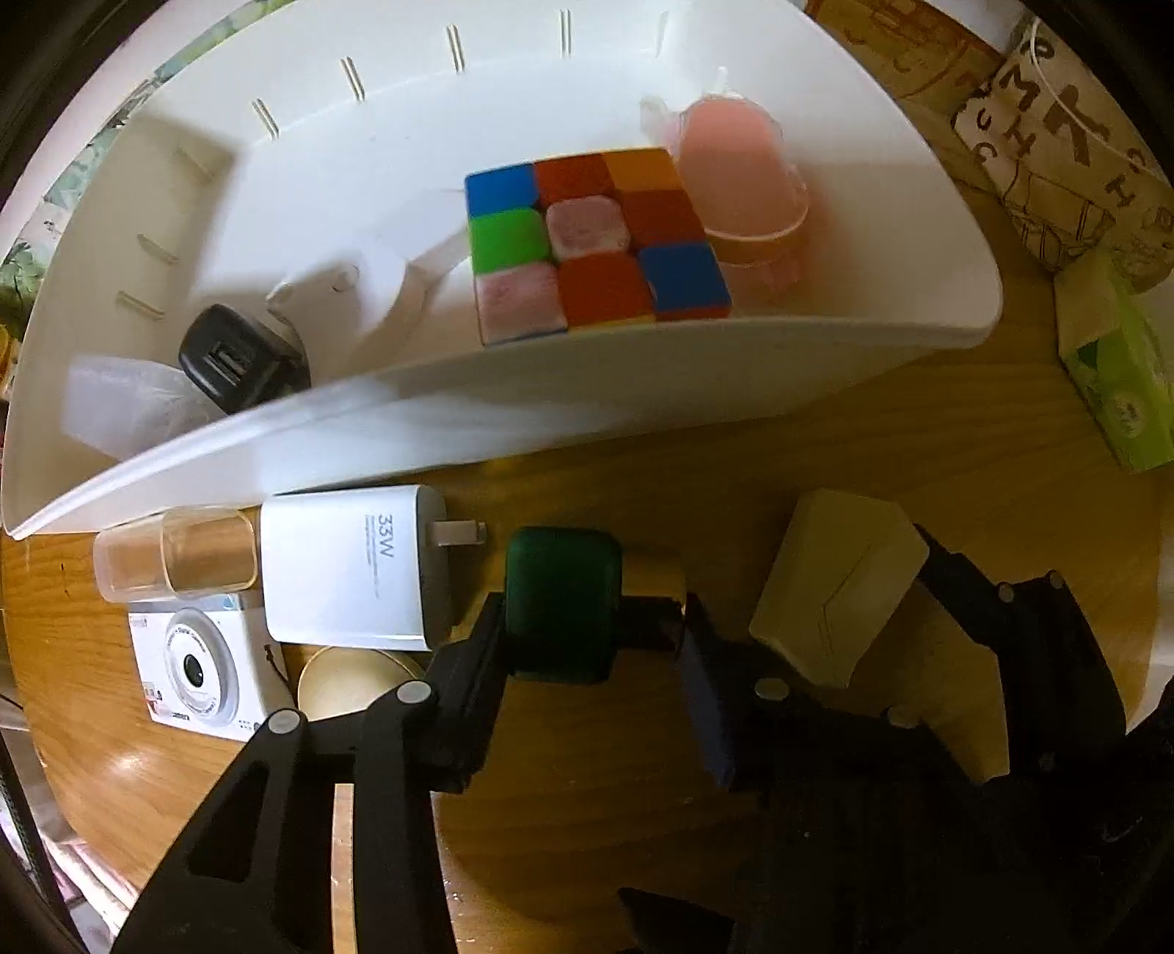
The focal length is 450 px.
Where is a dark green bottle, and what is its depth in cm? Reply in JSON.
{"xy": [561, 602], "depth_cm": 9.8}
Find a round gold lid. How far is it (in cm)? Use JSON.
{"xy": [352, 682], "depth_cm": 11.6}
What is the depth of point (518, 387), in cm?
6.6
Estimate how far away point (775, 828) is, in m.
0.045
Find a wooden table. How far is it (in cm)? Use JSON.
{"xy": [844, 470], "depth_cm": 13.8}
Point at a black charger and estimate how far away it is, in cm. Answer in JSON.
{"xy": [235, 359], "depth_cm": 8.9}
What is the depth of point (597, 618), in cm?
9.8
